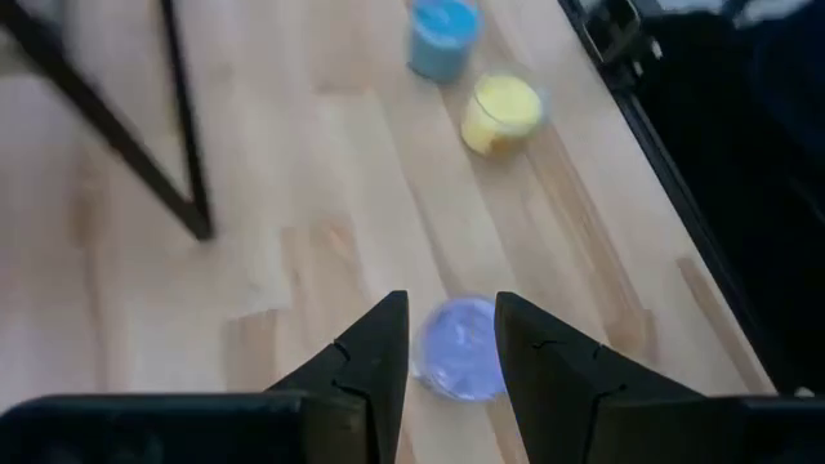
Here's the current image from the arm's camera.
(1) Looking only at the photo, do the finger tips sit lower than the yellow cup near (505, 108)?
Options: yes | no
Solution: yes
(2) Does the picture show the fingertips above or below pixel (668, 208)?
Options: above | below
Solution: below
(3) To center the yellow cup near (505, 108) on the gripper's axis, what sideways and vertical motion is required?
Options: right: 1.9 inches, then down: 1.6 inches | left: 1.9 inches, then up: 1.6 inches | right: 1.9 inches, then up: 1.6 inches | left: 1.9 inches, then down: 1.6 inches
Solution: right: 1.9 inches, then up: 1.6 inches
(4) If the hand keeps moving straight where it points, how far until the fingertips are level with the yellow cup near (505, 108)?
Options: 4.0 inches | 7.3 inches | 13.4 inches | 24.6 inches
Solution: 7.3 inches
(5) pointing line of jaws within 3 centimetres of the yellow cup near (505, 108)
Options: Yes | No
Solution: No
